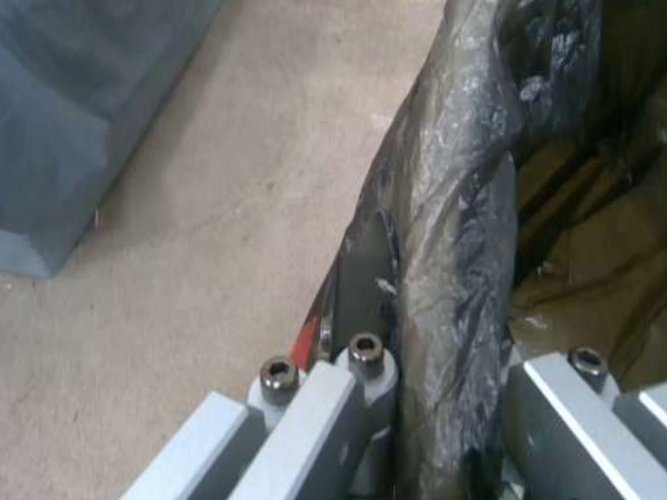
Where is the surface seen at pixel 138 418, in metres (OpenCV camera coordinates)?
(-0.231, 0.150, 0.509)

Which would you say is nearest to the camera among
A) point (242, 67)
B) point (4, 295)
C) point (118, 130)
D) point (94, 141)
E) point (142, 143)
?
point (94, 141)

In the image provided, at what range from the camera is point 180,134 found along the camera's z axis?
0.780 meters

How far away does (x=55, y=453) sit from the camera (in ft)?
1.613

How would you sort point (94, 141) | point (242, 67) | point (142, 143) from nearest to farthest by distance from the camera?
1. point (94, 141)
2. point (142, 143)
3. point (242, 67)

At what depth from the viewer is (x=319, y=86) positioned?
849mm

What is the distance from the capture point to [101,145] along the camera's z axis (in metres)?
0.522

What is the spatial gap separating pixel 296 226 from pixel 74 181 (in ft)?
0.963

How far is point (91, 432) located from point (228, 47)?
654 millimetres

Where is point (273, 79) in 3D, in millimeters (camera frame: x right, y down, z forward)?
(-120, -260, 863)

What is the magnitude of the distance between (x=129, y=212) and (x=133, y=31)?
20.7 centimetres

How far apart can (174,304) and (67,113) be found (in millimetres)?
219

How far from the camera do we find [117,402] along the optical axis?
1.710 feet

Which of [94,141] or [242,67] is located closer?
[94,141]

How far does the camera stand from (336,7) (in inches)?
39.92

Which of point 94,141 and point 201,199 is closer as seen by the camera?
point 94,141

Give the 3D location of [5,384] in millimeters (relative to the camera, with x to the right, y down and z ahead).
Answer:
(-408, 126, 537)

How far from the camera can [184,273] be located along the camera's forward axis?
617 millimetres

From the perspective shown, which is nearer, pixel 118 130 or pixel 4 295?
pixel 4 295

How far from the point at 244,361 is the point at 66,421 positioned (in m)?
0.212

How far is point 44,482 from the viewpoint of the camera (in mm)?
476

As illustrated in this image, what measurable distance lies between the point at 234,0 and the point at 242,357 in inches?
30.01

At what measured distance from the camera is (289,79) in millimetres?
862
